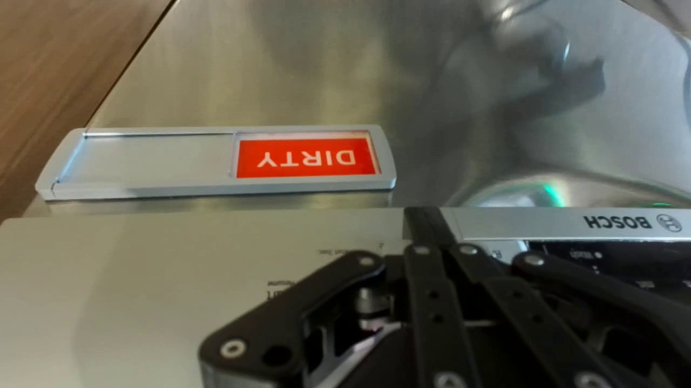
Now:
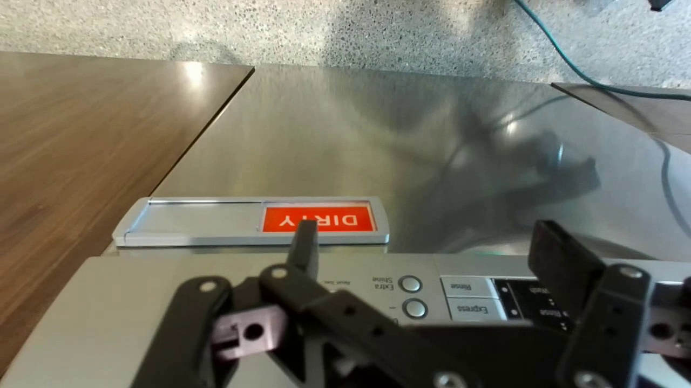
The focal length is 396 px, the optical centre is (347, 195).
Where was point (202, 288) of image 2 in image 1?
on the gripper
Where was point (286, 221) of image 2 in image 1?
[266, 160]
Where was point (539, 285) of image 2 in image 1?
[580, 247]
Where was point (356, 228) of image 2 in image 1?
[354, 169]
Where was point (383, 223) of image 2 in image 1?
[387, 163]
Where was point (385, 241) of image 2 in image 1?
[391, 187]
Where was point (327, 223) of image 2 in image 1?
[318, 162]
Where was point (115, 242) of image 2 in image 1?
[41, 196]
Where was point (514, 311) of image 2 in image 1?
hidden
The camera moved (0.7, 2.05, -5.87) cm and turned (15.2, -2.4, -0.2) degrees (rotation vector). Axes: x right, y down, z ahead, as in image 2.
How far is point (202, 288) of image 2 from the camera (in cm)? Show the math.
Same point in image 1: it moves with the camera, so can't triangulate
Estimated depth ≈ 10.5 cm
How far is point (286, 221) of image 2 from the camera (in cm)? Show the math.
Same point in image 1: (266, 160)
Lens distortion: small
With the camera's turn undone = (266, 160) rotated by (-15.2, 2.4, 0.2) degrees = (282, 266)
Shift in y = 266 - 221 = 45 px
Pixels from centre = 266 - 195 = 71 px
Depth = (focal length * move down - pixels from centre * move ahead) / shift = (396 * 2.05 - 71 * (-5.87)) / 45 = (811.8 - (-416.77)) / 45 = 1228.57 / 45 = 27.3 cm
